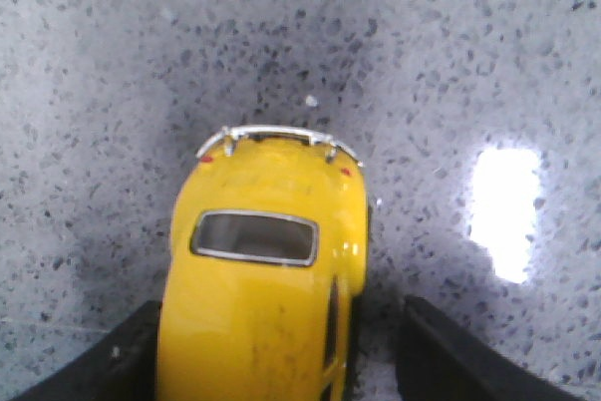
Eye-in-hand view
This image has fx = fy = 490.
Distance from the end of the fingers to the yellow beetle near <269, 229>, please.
4.0 centimeters.

